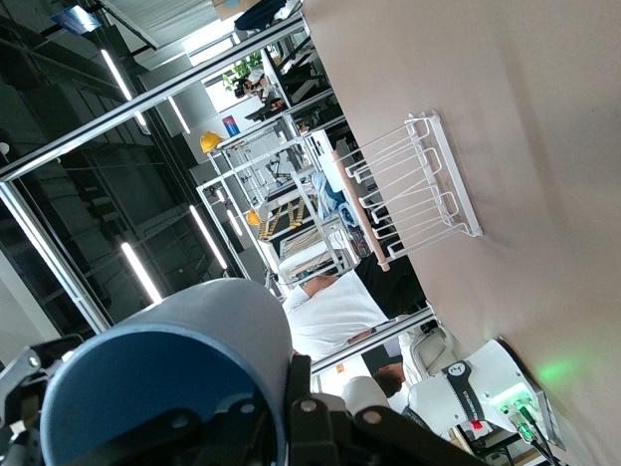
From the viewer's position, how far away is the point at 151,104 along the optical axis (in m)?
1.29

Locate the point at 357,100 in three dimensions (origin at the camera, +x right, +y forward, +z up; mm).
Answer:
(136, 1107, 382)

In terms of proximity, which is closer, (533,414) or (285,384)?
(285,384)

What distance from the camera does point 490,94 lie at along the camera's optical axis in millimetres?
463

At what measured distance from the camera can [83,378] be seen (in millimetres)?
141

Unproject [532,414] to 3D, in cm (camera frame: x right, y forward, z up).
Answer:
(45.8, 78.1, -37.4)

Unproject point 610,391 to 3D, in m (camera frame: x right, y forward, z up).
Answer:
(0.411, 0.520, -0.218)

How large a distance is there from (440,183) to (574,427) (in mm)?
518

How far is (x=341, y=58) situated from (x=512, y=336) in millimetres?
807

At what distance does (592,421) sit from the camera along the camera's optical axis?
615 mm

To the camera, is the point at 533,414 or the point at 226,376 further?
the point at 533,414

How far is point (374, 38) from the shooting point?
0.75 meters

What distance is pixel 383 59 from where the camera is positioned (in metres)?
0.75

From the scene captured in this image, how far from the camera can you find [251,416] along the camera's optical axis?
0.367 ft

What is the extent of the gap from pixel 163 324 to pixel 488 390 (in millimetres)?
863

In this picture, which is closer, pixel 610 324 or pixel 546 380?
pixel 610 324

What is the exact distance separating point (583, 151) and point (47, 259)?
1.51m

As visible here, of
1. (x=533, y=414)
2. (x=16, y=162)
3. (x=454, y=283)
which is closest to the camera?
(x=533, y=414)

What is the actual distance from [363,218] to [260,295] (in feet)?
1.99

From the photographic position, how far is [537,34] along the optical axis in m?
0.35

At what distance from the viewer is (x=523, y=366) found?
811 mm

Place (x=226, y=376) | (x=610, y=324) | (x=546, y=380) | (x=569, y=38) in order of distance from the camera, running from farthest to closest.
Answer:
(x=546, y=380) → (x=610, y=324) → (x=569, y=38) → (x=226, y=376)

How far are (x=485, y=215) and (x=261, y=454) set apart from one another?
0.63m
